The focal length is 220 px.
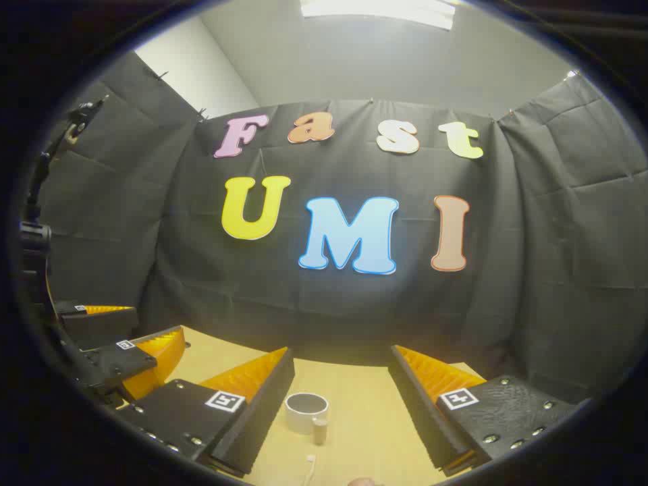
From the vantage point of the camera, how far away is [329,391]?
1.450ft

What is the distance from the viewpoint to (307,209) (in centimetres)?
81.4

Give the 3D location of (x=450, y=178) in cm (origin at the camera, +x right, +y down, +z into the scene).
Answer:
(50.2, -30.1, 73.1)

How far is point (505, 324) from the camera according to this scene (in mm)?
565

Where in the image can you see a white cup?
(307, 412)

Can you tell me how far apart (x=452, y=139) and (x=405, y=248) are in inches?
26.49

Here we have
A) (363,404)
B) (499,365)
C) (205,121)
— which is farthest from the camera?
(205,121)

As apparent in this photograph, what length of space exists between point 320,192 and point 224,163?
55.2 cm

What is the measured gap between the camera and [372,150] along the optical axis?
0.828m

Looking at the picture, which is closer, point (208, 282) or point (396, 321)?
point (396, 321)

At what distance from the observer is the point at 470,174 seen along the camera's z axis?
71.7cm

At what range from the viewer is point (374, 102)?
0.921m

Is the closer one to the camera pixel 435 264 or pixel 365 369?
pixel 365 369

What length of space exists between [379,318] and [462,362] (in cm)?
41.0

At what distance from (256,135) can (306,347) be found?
1129 mm

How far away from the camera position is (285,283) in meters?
0.771

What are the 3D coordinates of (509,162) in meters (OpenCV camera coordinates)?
(0.881, -0.461, 0.689)

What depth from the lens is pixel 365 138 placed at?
85.5 centimetres
